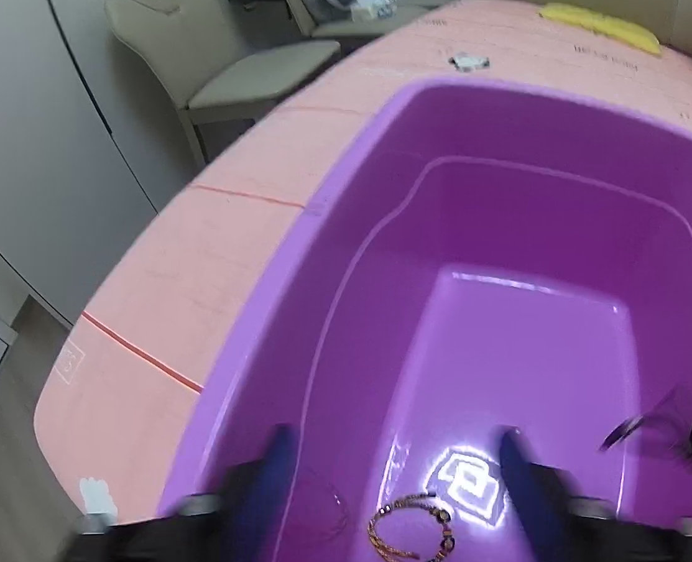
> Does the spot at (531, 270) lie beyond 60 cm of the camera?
No.
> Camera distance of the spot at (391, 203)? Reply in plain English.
It's roughly 22.6 cm from the lens.
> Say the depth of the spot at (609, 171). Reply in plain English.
Looks like 23.0 cm.
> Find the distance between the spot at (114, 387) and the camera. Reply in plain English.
It's 35.7 cm away.
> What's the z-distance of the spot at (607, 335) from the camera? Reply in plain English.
It's 28.5 cm away.
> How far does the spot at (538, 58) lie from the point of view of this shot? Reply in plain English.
About 73.6 cm.
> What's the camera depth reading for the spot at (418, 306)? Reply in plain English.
Its depth is about 31.5 cm.
